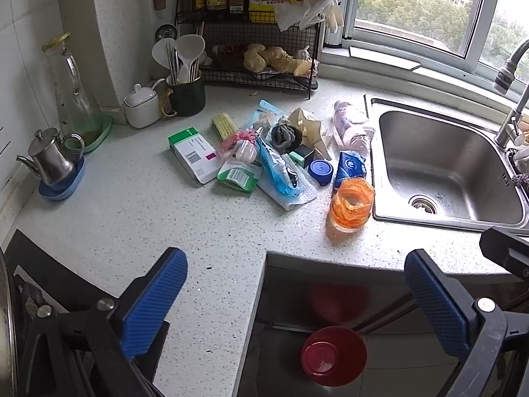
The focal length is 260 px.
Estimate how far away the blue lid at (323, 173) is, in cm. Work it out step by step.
True span ≈ 4.7 cm
Edge pixels: (311, 161), (331, 180)
Span in pixels = sqrt((331 - 311)^2 + (180 - 161)^2) = 28 px
Distance = focal length * true span / span in pixels = 260 * 4.7 / 28 = 43.6 cm
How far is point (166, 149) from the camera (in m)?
0.47
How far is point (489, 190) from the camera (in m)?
0.58
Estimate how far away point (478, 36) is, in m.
0.60
